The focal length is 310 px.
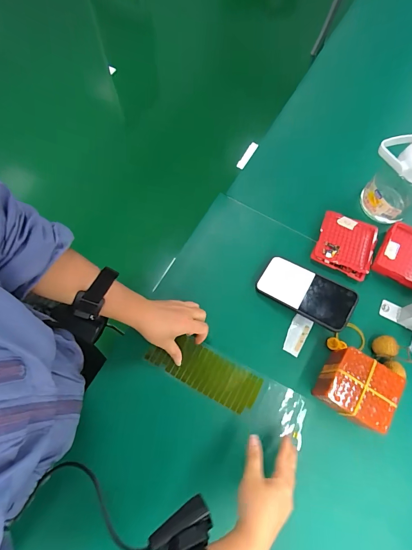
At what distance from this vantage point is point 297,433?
47.3 centimetres

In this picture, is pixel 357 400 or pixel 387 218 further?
pixel 387 218

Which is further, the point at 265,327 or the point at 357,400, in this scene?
the point at 265,327

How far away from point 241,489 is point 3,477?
0.845 feet

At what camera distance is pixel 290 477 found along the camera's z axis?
1.307ft

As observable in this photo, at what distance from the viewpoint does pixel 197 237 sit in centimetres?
57.5

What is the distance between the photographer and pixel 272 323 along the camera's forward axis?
52.7cm

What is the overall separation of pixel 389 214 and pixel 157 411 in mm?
534

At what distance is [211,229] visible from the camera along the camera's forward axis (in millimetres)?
570

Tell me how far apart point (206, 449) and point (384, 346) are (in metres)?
0.325

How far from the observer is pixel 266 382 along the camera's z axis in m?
0.498

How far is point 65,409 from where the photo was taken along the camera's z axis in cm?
42.9

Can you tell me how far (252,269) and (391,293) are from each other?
253 millimetres

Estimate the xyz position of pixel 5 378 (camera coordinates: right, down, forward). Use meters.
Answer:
(-0.157, 0.081, 0.253)

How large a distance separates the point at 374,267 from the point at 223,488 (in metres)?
0.429

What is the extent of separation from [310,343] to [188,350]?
20.5 centimetres

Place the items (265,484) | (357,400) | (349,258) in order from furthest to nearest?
1. (349,258)
2. (357,400)
3. (265,484)

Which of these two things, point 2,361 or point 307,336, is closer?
point 2,361

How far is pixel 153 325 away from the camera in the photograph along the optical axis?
44.5 cm

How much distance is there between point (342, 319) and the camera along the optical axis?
19.30 inches

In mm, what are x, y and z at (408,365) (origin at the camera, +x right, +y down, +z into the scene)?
(329, 145, 504)

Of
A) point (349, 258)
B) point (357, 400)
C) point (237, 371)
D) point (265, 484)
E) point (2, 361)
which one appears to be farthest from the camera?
point (349, 258)

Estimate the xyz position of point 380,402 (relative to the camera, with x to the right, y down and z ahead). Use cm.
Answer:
(24.2, 17.6, 43.4)
